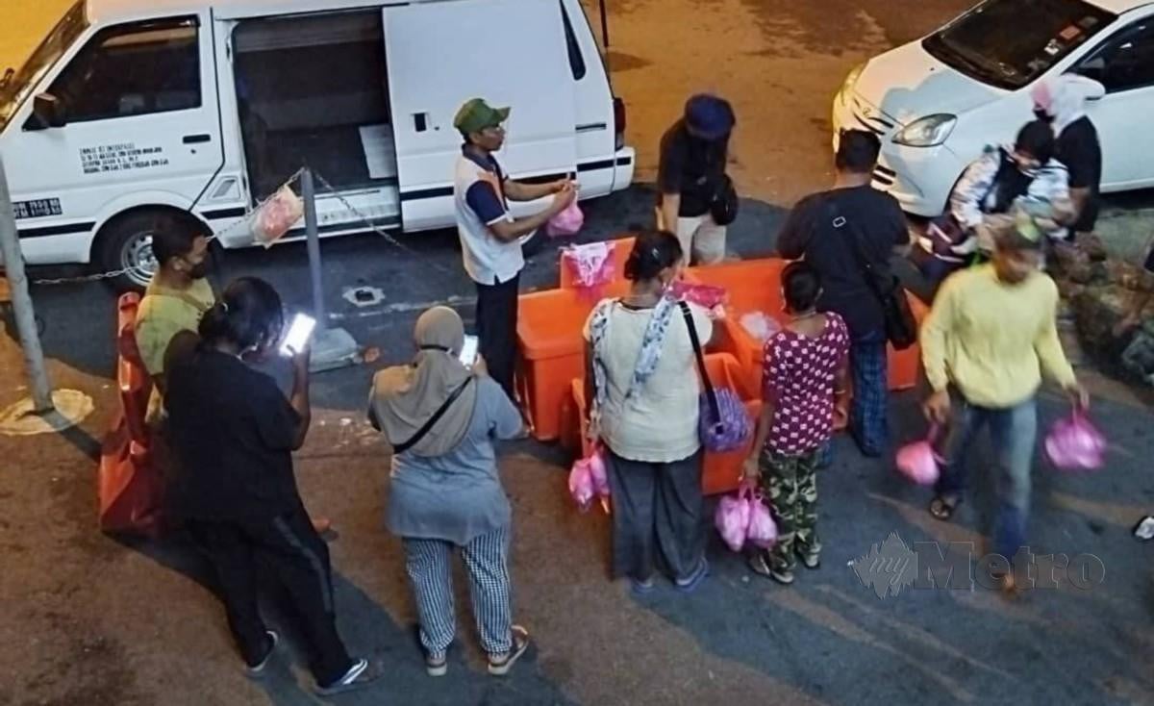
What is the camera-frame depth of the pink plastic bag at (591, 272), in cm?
697.7
